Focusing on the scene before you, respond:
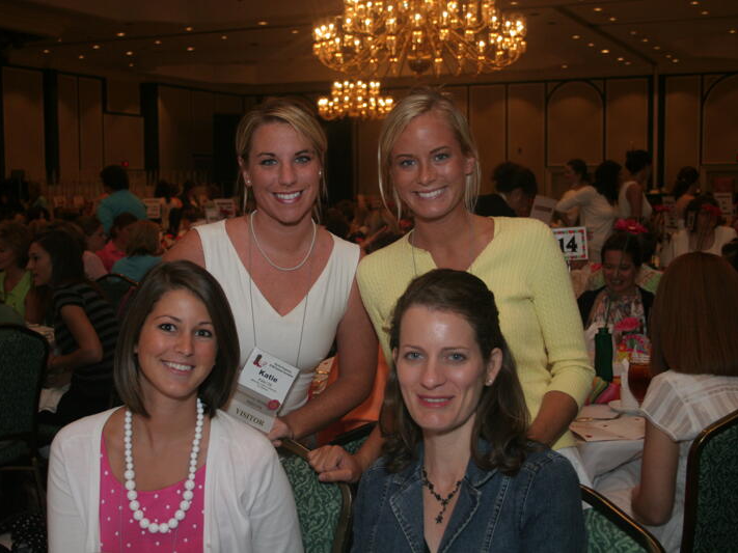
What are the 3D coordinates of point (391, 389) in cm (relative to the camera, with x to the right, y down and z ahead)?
(5, 23, 181)

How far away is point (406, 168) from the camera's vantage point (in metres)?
2.02

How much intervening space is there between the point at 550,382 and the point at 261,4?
1030 cm

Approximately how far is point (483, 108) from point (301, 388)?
58.3 feet

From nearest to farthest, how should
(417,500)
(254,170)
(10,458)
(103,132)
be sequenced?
(417,500), (254,170), (10,458), (103,132)

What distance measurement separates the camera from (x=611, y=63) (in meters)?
17.2

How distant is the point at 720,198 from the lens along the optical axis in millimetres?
10734

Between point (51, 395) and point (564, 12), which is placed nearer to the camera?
point (51, 395)

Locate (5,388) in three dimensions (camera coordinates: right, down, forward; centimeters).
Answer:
(-164, 51, 393)

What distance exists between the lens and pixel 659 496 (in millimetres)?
2441

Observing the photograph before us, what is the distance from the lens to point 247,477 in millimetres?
1830

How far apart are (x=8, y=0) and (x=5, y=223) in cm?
611

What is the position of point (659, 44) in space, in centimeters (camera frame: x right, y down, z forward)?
(484, -387, 1462)

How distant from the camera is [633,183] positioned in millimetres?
7975

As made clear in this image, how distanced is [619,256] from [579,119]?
47.4ft

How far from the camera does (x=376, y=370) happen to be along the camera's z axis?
7.93 ft

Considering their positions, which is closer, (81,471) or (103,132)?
(81,471)

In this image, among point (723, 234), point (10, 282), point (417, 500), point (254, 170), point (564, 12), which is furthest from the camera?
point (564, 12)

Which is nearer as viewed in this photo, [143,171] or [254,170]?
[254,170]

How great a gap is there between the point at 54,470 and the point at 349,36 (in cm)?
797

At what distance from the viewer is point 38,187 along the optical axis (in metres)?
13.3

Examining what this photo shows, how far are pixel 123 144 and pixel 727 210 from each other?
11740 millimetres

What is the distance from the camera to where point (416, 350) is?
1637 millimetres
